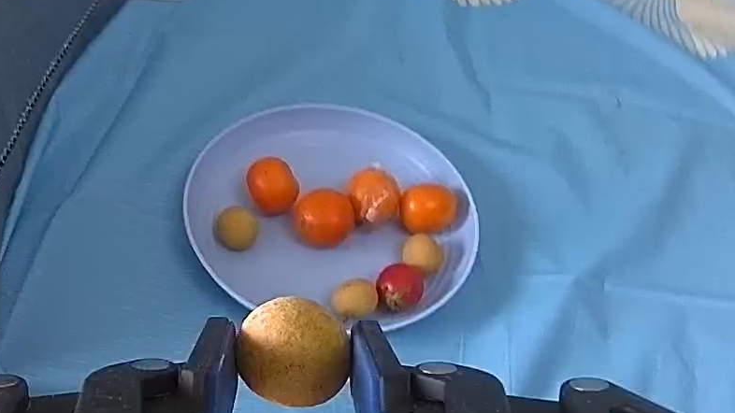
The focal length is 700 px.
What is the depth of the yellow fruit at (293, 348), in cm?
14.3
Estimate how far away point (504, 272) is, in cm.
46.8
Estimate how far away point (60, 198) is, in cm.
48.4
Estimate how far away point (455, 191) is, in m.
0.495
